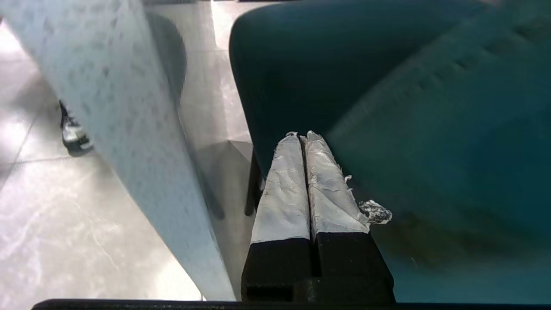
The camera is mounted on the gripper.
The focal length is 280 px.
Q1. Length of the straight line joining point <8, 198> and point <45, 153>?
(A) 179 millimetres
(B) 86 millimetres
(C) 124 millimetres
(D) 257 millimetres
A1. (A) 179 millimetres

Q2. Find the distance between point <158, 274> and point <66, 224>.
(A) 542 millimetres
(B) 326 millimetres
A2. (B) 326 millimetres

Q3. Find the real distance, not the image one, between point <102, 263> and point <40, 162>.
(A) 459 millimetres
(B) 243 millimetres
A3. (A) 459 millimetres

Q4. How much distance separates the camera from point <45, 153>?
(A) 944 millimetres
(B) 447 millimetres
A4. (A) 944 millimetres

